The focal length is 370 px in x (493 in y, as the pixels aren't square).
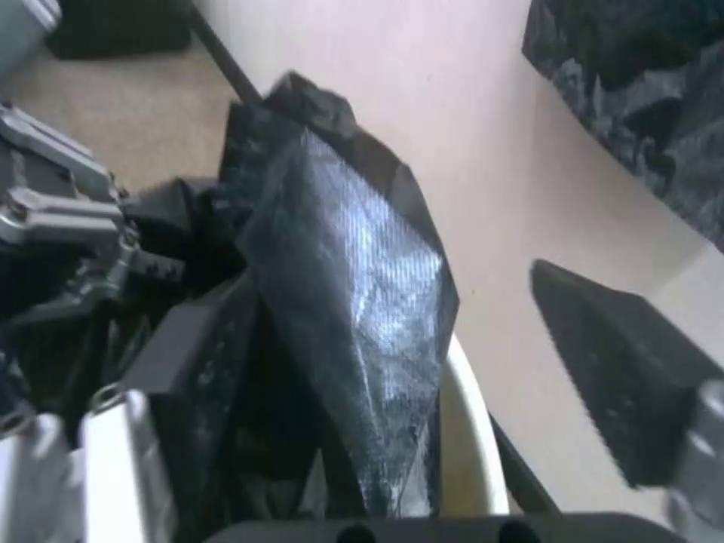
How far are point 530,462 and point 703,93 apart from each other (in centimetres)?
46.2

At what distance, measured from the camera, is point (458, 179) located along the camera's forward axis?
1.801 ft

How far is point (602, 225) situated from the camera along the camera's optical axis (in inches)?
16.58

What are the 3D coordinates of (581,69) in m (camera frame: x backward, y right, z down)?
(-0.321, 0.194, -0.133)

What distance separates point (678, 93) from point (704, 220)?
3.44 inches

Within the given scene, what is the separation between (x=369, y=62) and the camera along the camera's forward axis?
619 millimetres

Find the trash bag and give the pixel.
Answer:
(346, 302)

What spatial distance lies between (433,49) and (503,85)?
117 mm

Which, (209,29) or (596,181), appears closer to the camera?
(596,181)

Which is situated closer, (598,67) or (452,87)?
(598,67)

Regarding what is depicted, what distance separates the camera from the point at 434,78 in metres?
0.54

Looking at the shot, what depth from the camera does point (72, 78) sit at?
78.5 cm

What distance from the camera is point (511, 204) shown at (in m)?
0.50

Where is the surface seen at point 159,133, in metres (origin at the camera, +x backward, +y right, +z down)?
(-0.781, -0.433, -0.219)

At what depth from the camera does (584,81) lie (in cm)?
32.0

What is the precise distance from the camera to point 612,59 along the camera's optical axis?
0.978 ft

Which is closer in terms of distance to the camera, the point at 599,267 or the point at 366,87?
the point at 599,267

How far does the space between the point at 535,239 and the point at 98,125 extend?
82.8 cm
